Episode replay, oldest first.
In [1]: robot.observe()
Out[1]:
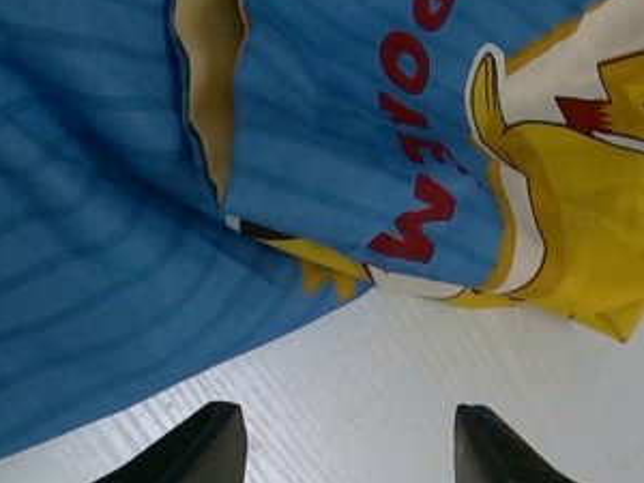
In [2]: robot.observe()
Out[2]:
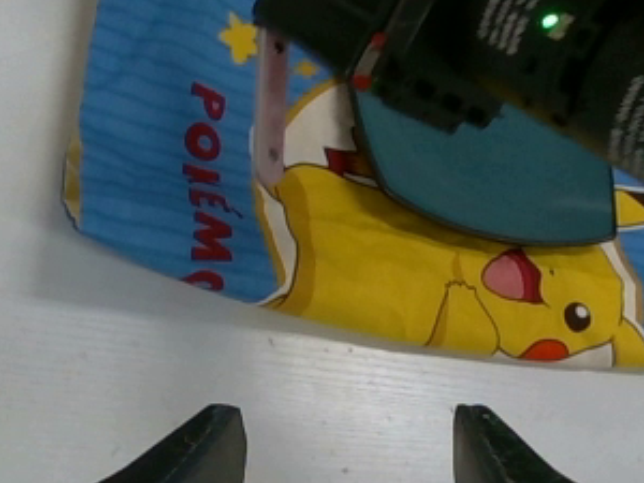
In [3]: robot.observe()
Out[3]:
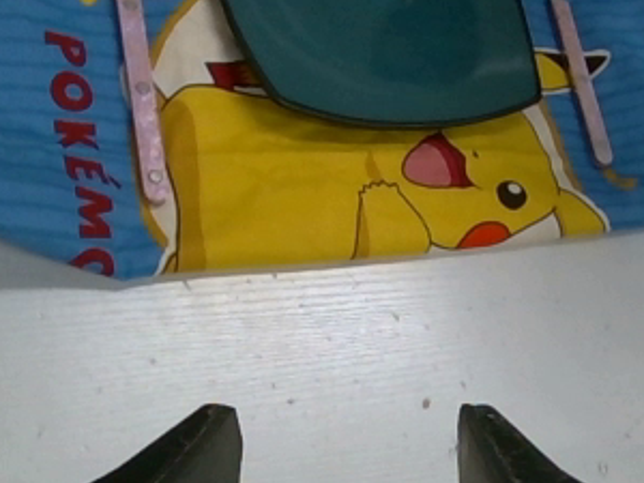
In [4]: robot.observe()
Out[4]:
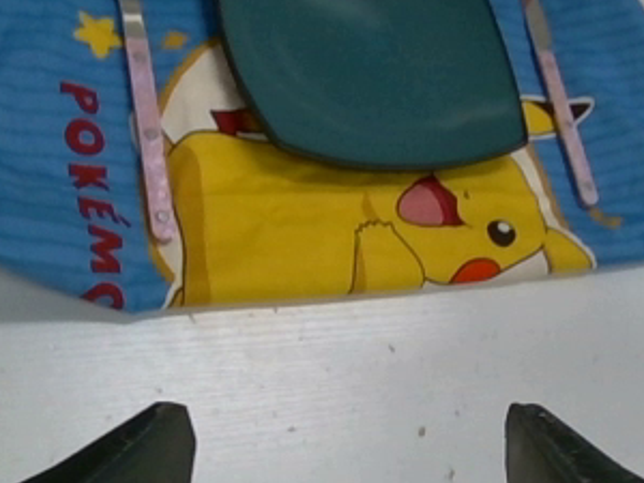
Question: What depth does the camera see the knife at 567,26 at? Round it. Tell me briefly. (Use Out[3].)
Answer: I'd estimate 54 centimetres.

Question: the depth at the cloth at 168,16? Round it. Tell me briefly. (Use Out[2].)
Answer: Around 44 centimetres.

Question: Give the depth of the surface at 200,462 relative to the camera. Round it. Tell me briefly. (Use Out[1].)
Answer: Approximately 11 centimetres.

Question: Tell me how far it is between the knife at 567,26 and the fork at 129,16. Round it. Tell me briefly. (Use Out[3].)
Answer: Around 27 centimetres.

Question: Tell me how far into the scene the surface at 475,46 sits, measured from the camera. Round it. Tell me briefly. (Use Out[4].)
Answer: About 53 centimetres from the camera.

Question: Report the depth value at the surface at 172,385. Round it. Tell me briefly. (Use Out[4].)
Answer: That's 40 centimetres.

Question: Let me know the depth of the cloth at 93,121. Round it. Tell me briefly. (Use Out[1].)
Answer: The camera is 18 centimetres from the cloth at 93,121.

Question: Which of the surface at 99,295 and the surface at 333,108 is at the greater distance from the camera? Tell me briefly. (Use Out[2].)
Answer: My answer is the surface at 333,108.

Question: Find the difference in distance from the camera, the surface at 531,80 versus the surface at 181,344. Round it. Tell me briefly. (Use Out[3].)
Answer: Depth difference is 10 centimetres.

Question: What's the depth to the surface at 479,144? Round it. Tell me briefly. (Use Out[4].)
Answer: It's roughly 50 centimetres from the lens.

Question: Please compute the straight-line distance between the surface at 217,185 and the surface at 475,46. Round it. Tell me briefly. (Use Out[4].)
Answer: The distance is about 20 centimetres.

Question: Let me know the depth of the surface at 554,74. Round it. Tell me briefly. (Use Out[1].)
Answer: I'd estimate 29 centimetres.

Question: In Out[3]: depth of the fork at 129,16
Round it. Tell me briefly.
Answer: Estimated at 43 centimetres.

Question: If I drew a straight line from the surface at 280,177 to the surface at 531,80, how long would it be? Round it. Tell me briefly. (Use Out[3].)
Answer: approx 17 centimetres

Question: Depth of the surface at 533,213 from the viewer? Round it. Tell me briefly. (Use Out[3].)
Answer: The depth is 46 centimetres.

